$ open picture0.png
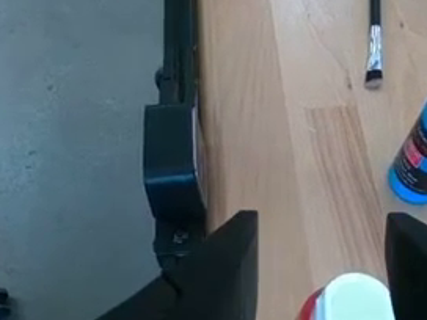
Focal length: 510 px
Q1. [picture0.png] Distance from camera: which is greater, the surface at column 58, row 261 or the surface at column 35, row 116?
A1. the surface at column 35, row 116

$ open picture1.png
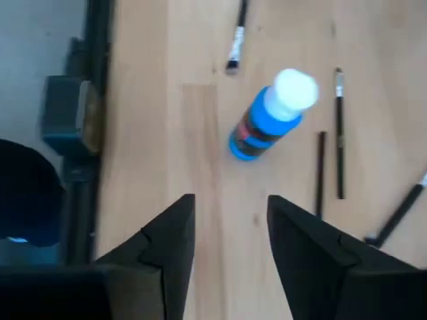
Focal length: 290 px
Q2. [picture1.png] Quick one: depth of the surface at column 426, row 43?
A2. 34.8 cm

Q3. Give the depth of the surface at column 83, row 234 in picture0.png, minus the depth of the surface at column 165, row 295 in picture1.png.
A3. 114.0 cm

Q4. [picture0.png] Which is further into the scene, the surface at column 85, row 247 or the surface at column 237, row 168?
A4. the surface at column 85, row 247

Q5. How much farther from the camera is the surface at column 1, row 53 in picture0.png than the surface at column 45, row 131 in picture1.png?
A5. 128.7 cm

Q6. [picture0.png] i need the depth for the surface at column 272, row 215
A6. 29.0 cm

